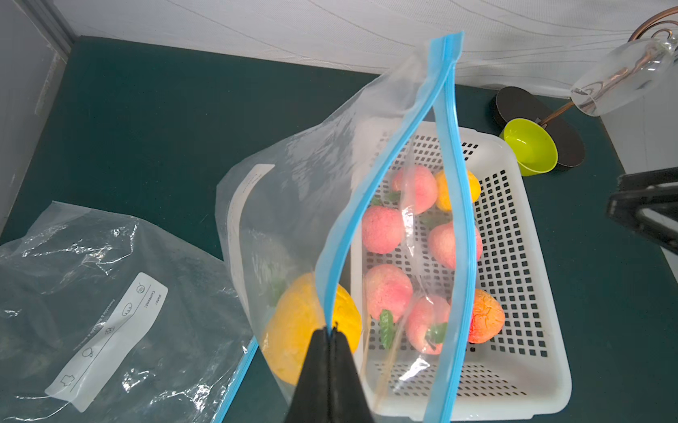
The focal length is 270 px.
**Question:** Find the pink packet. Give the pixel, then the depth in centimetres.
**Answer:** can't see any pink packet

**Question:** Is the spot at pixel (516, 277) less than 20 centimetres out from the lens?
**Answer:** no

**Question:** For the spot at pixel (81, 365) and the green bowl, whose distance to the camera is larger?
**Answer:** green bowl

